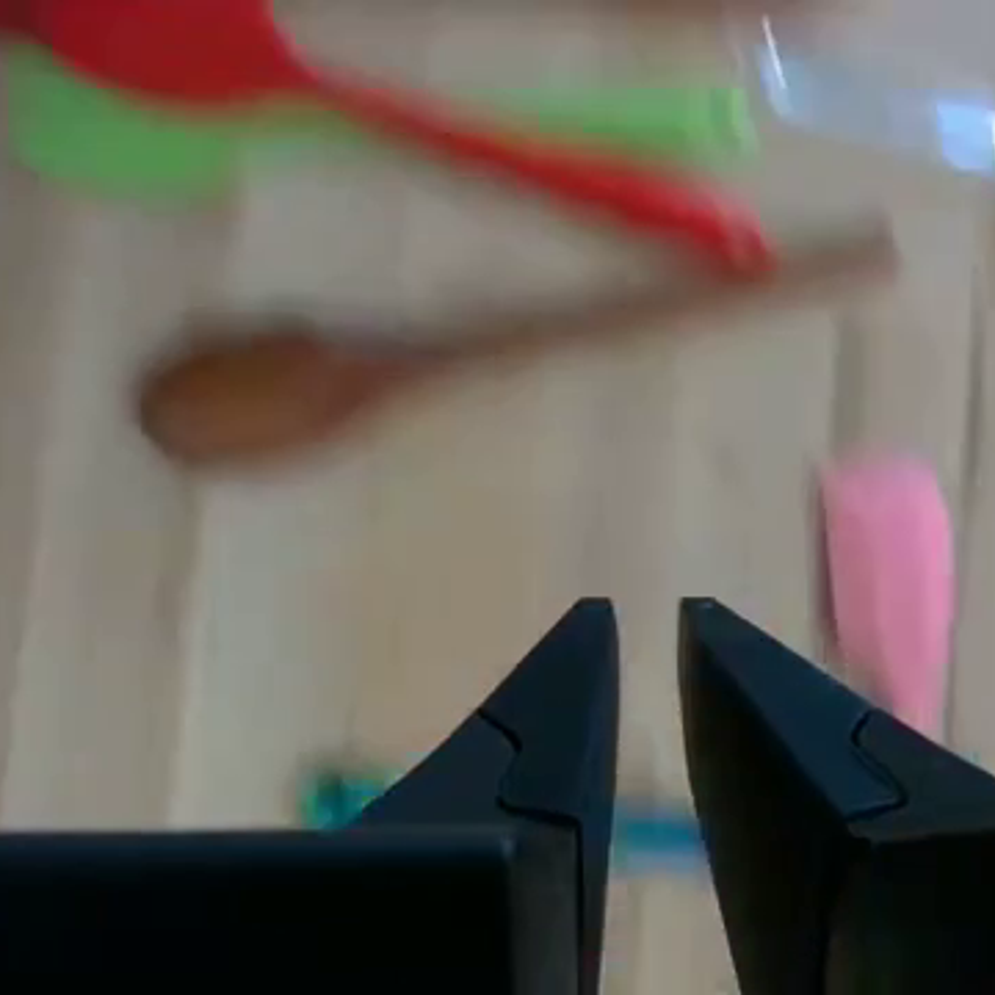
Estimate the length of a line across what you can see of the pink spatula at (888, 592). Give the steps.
Actual size ~ 4.0 cm
Endpoints: (825, 592), (954, 592)
Size in the image = 954 - 825 = 129 px
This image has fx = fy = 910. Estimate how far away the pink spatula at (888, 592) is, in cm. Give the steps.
Distance from the camera = focal length * actual size / size in the image = 910 * 4.0 / 129 = 28.2 cm
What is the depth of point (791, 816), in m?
0.071
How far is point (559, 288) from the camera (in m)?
0.264
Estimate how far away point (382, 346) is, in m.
0.256
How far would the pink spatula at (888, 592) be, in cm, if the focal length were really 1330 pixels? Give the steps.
Distance from the camera = focal length * actual size / size in the image = 1330 * 4.0 / 129 = 41.2 cm
